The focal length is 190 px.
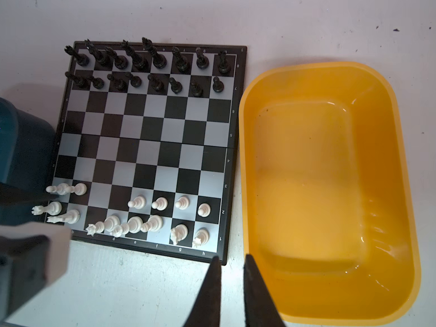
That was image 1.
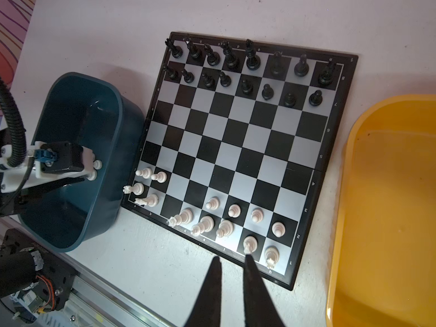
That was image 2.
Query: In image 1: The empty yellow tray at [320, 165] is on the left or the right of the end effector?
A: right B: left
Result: A
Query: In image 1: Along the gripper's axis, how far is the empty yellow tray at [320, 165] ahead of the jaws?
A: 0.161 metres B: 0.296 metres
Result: A
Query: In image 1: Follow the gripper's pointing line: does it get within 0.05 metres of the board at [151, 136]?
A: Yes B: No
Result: B
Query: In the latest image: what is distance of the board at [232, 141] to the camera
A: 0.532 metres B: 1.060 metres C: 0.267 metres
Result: C
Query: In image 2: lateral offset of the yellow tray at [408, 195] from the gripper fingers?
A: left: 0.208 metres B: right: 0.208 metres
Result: B
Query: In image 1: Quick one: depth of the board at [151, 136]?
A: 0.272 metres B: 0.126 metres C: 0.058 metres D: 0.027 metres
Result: A
